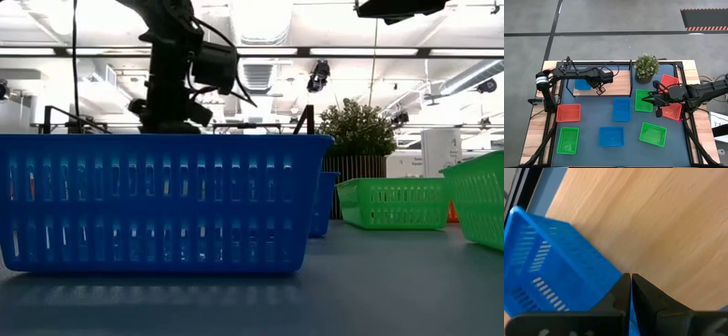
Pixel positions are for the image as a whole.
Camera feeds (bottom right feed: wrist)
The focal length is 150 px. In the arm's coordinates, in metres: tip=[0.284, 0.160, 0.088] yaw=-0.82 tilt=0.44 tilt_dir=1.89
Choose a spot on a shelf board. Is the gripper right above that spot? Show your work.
Shelf board: at (667, 228)
Spot straight below the gripper: (645, 265)
Error right in the image: about 0.020 m
Error up in the image: about 0.036 m
Image right, in the arm's axes = (cos(yaw), sin(yaw)) = (cos(-0.82), sin(-0.82)) = (0.682, -0.731)
Image up, in the arm's axes = (-sin(yaw), cos(yaw)) = (0.731, 0.682)
Move = error right * image right + error up * image up = 0.020 * (0.682, -0.731) + 0.036 * (0.731, 0.682) = (0.040, 0.010) m
Target = tip + move = (0.284, 0.160) + (0.040, 0.010) = (0.324, 0.170) m
Length of the move = sqrt(0.040^2 + 0.010^2) = 0.041 m
Lined up (within 0.02 m)? 0.041 >= 0.02, so no
